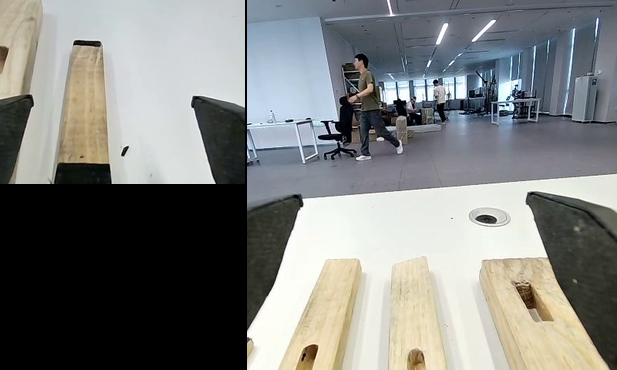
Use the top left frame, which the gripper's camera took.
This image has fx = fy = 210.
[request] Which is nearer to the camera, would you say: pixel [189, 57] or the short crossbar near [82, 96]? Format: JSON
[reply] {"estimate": "short crossbar near [82, 96]"}
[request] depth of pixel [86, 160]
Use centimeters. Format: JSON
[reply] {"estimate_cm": 9.9}
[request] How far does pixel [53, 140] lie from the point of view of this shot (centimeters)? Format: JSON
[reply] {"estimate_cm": 11.5}
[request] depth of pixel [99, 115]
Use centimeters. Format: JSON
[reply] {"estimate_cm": 11.9}
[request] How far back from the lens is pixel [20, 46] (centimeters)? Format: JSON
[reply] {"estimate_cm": 13.8}
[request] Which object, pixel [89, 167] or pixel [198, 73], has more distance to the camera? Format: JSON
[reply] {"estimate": "pixel [198, 73]"}
